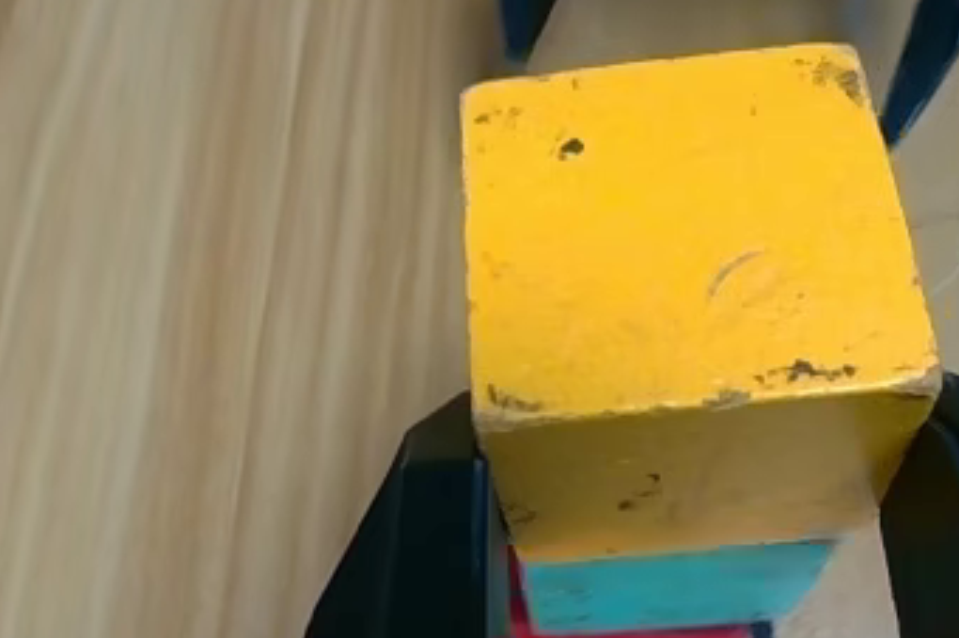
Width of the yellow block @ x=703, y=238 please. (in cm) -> The yellow block @ x=703, y=238: about 4.1 centimeters.
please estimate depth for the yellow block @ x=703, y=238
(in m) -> It's 0.105 meters away.
